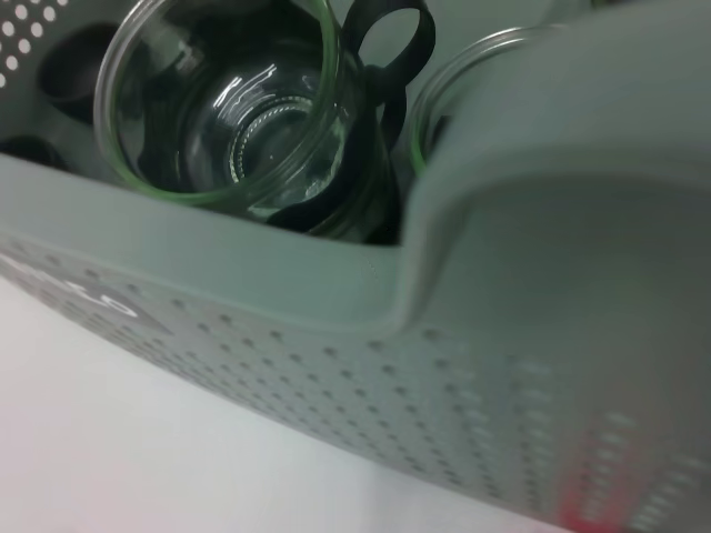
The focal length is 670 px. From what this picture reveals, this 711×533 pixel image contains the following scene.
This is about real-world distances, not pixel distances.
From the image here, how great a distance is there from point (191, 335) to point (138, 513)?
118 millimetres

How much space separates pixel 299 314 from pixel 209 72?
0.562ft

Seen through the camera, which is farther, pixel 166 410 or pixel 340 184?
pixel 166 410

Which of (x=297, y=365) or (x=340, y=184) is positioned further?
(x=340, y=184)

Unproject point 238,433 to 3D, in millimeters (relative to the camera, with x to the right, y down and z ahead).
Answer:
(-42, 56, 230)

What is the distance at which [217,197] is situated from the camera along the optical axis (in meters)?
0.18

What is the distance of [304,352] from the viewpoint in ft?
0.36

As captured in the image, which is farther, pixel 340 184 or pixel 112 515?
pixel 112 515

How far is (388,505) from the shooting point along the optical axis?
207 mm

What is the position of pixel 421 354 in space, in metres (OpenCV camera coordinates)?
(0.008, 0.011, 0.088)

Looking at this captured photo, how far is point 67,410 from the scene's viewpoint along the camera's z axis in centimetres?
25.2

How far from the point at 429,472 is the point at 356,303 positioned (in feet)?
0.41

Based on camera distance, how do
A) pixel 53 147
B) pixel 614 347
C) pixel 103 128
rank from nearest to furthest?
pixel 614 347, pixel 103 128, pixel 53 147

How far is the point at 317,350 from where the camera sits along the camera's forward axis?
107 millimetres

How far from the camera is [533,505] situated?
0.17 meters

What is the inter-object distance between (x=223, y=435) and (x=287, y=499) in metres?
0.03

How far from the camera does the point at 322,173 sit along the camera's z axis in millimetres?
189

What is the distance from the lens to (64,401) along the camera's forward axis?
0.832 feet

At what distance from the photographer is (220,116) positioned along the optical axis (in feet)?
0.74

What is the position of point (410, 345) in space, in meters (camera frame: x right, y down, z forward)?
(0.006, 0.010, 0.087)

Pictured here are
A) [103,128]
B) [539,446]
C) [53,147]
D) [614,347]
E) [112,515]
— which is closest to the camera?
[614,347]

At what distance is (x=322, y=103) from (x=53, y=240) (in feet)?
0.34
